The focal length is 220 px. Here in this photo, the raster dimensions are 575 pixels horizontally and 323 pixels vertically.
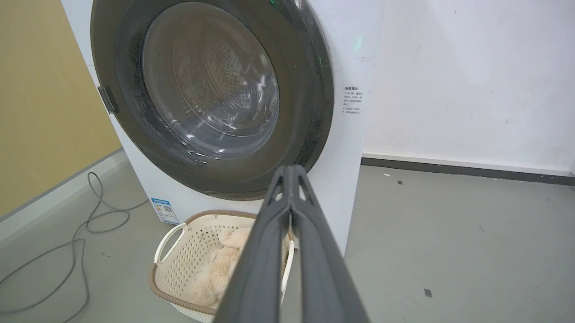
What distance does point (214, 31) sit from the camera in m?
0.397

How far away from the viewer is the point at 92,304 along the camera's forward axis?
0.558 metres

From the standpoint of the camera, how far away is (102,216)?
33.02 inches

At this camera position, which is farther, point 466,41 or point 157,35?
point 466,41

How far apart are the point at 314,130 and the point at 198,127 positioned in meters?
0.312

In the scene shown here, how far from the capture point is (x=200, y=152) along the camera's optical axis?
53.0 cm

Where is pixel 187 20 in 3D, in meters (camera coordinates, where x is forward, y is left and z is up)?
(0.390, 0.177, 0.250)

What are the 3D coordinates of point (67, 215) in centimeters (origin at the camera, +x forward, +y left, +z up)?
(85.1, 88.1, -22.6)

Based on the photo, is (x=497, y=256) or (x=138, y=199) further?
(x=138, y=199)

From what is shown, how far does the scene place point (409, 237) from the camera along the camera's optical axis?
691mm

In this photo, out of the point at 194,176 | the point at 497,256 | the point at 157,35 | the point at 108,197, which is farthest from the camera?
the point at 108,197

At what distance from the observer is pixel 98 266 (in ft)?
2.150

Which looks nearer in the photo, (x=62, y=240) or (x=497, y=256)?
(x=497, y=256)

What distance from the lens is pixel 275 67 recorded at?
1.196 ft

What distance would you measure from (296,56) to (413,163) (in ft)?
2.761

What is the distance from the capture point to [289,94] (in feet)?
1.236

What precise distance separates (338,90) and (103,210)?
1.019m

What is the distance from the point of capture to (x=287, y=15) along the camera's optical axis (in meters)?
0.302

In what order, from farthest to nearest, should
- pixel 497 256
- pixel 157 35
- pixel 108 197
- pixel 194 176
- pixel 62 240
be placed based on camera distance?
pixel 108 197
pixel 62 240
pixel 497 256
pixel 194 176
pixel 157 35

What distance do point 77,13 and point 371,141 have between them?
0.972m

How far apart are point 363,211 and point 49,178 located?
4.132ft

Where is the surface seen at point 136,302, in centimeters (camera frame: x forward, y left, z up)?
(56.2, 39.6, -37.7)

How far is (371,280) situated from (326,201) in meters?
0.276
